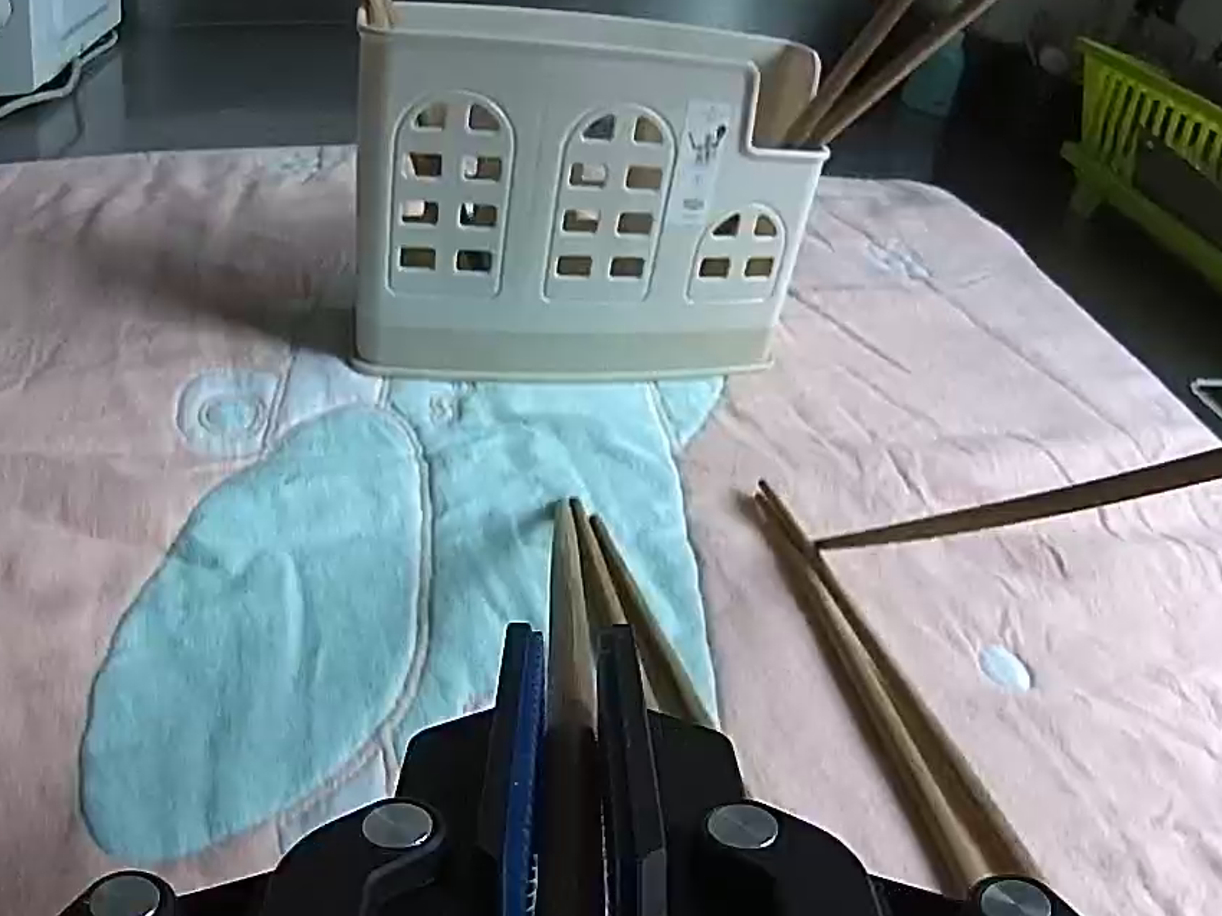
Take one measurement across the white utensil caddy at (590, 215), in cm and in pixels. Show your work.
Real span ≈ 15.6 cm
Opposite edges: (590, 376), (592, 15)
Span in the image = √((592 - 590)² + (376 - 15)²) = 361 px
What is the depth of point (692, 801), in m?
0.09
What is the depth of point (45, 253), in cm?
40.9
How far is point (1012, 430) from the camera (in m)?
0.40
